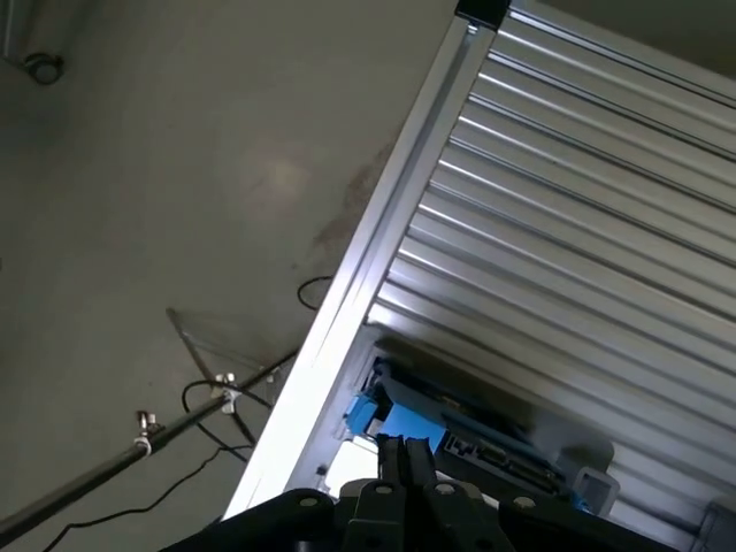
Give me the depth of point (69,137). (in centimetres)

Roughly 129.2 cm

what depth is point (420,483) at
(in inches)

Roughly 4.6 in

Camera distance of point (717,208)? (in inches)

Roughly 14.0 in

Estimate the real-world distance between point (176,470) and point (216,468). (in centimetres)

Roughly 11.4 cm

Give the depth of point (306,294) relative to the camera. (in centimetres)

Roughly 122.0 cm

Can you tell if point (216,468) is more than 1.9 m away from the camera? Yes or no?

No

